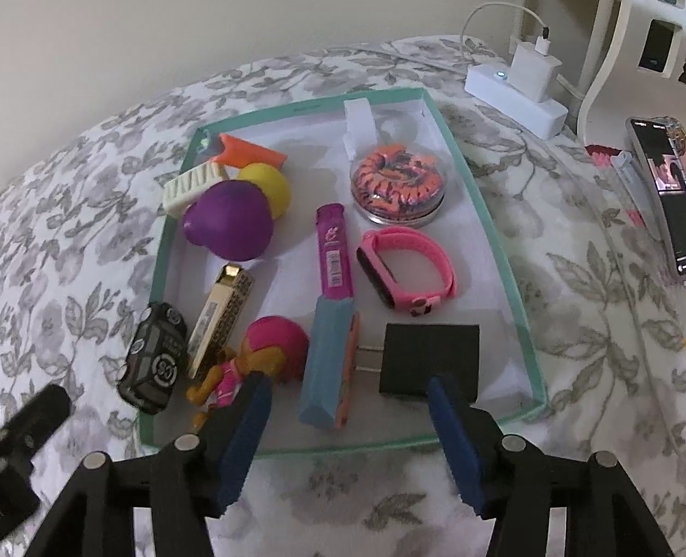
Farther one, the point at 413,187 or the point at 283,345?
The farther one is the point at 413,187.
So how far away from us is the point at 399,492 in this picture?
Its depth is about 15.7 cm.
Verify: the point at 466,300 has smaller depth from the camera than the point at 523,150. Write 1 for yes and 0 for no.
1
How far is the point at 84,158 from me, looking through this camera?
The depth is 38.3 cm.
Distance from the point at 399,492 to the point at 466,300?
Looks like 12.5 cm.
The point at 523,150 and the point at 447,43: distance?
Best guess: 26.4 cm.
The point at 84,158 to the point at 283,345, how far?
The distance is about 48.8 cm.
